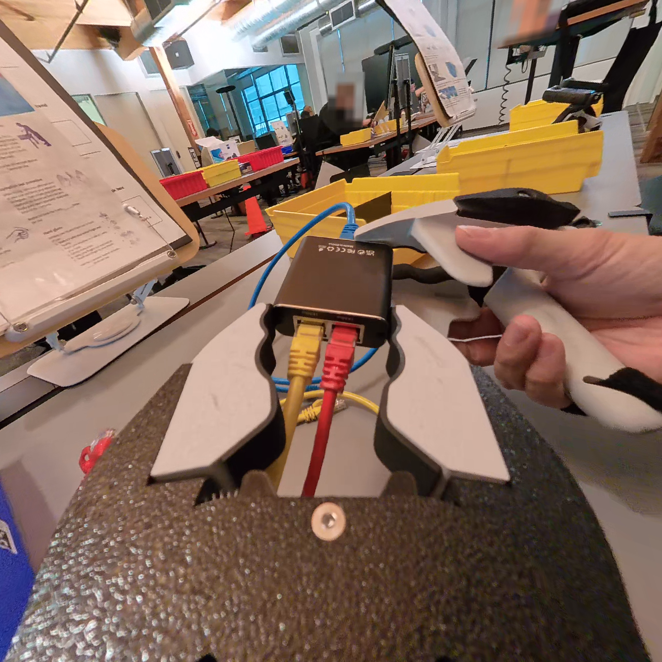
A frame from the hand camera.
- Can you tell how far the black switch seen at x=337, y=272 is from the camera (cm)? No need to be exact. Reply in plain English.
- In camera coordinates, the black switch seen at x=337, y=272 has a depth of 13 centimeters.
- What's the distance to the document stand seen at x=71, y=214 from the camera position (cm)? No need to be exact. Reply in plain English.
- The distance from the camera to the document stand seen at x=71, y=214 is 37 centimeters.
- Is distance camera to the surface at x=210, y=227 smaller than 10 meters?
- Yes
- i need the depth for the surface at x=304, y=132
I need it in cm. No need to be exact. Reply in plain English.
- The depth of the surface at x=304, y=132 is 347 centimeters.
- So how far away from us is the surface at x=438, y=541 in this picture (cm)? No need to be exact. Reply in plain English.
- In this image, the depth of the surface at x=438, y=541 is roughly 5 centimeters.
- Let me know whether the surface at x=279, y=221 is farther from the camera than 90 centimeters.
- No
